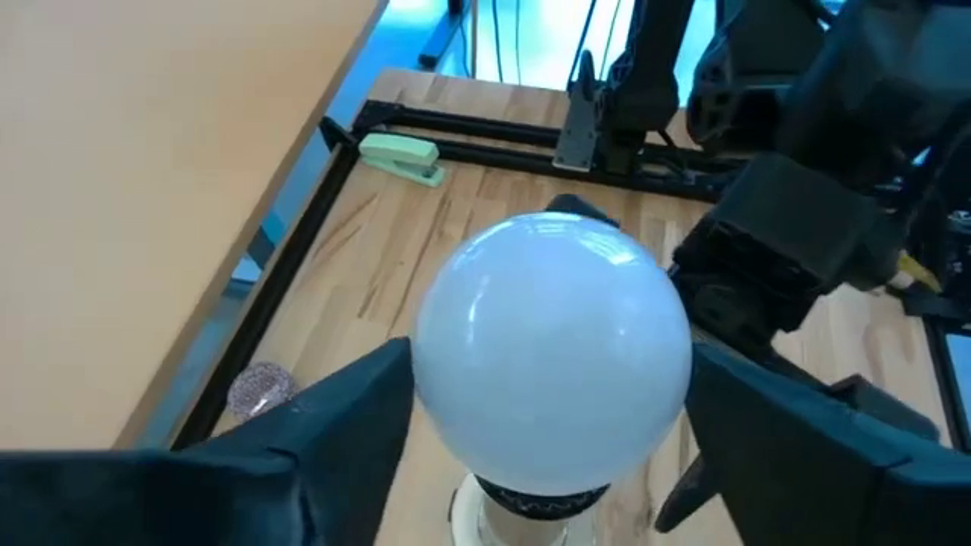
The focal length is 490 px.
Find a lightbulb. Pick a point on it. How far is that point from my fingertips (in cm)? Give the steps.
Where the fingertips would meet: pixel (535, 363), depth ≈ 11.0 cm
Lightbulb: pixel (554, 352), depth ≈ 8.9 cm
Forward = object depth - fingertip depth = 8.9 - 11.0 = -2.1 cm
Right of the fingertips ≈ 0.2 cm
Down from the fingertips ≈ -0.5 cm
Total distance = √(forward² + right² + down²) = √((-2.1)² + 0.2² + (-0.5)²) = 2.2 cm
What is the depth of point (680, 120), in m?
0.706
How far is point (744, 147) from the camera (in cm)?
30.5
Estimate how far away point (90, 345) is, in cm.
48.3
